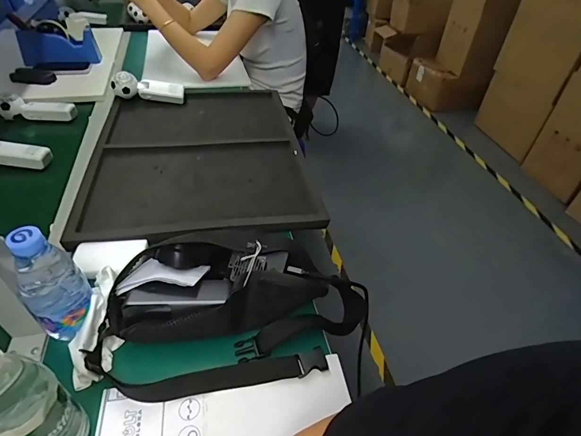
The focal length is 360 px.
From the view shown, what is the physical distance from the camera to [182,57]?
1071 mm

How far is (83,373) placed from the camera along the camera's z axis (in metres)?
0.41

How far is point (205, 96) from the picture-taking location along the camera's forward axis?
3.202 ft

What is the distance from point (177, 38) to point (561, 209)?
207.6 centimetres

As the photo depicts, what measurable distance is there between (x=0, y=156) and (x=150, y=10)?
0.58 m

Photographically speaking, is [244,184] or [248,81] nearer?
[244,184]

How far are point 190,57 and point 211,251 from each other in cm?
79.9

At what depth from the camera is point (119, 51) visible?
3.991ft

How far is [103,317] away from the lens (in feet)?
1.47

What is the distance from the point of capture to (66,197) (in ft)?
2.16

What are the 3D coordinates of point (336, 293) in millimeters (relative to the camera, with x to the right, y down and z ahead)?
(72, 118, 560)

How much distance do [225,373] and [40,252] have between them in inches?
9.71

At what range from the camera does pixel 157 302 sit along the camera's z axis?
0.43 meters

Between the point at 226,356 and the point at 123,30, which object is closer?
the point at 226,356

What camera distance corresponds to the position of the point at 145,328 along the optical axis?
430mm

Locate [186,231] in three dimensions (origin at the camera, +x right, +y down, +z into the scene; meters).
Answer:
(-0.164, 0.021, 0.570)

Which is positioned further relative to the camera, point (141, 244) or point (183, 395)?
point (141, 244)

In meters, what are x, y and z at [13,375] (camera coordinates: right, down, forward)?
(-0.224, 0.127, 0.291)

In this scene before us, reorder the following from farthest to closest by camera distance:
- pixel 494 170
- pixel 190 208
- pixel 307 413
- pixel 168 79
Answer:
pixel 494 170 → pixel 168 79 → pixel 190 208 → pixel 307 413

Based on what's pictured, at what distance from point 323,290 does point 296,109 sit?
96.5 cm

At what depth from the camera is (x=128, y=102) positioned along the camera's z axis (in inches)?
35.72

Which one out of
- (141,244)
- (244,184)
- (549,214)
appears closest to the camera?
(141,244)

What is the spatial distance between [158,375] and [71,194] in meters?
0.41
